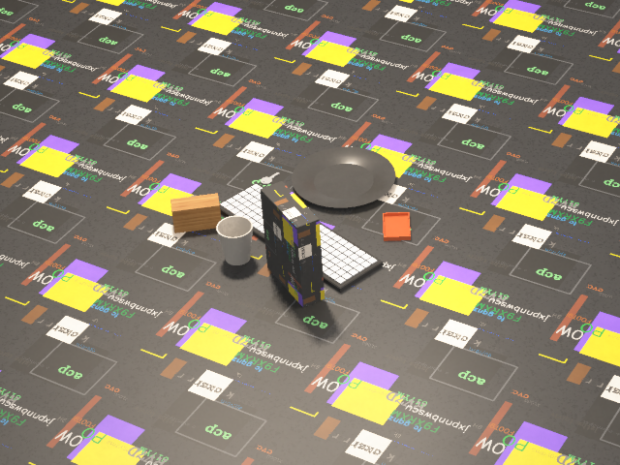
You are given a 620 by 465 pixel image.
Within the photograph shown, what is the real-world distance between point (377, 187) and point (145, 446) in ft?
3.093

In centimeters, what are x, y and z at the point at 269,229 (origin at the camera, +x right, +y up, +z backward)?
(-8.7, 0.7, -345.2)

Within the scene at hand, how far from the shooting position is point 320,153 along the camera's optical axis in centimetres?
386.5

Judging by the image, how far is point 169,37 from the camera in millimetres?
4375

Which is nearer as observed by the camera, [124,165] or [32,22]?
[124,165]

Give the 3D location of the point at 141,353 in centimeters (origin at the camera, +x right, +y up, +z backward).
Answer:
(-35.3, -25.3, -335.2)

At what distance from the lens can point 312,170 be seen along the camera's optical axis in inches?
150.54

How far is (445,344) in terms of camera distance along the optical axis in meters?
3.317

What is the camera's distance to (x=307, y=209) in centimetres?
335.0

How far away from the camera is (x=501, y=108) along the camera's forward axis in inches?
157.60

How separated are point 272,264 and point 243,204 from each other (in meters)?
0.255

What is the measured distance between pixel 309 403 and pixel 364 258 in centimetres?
45.4

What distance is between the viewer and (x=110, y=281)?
11.638 ft

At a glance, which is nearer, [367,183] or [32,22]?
[367,183]

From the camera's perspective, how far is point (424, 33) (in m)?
4.311

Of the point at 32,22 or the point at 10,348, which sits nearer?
the point at 10,348

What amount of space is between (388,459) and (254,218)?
81.5cm
